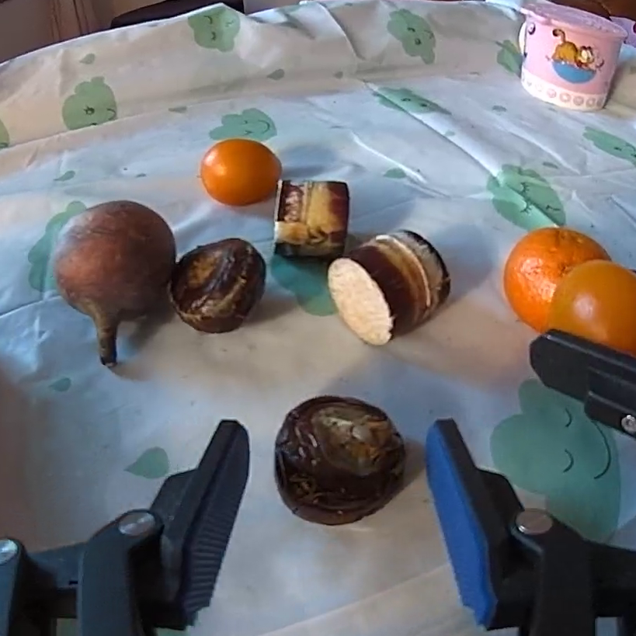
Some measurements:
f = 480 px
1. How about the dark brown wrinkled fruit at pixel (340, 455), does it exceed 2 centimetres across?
yes
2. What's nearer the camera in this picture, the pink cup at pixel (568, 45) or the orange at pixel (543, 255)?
the orange
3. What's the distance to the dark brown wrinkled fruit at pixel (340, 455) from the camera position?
11.6 centimetres
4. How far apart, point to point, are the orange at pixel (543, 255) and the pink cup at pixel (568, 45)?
28.7 centimetres
